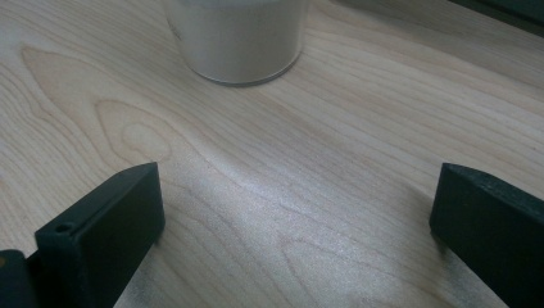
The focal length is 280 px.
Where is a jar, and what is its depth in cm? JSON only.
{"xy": [238, 39], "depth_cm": 8.8}
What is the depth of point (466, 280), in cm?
7.0
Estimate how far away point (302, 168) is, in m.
0.089
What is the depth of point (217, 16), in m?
0.081
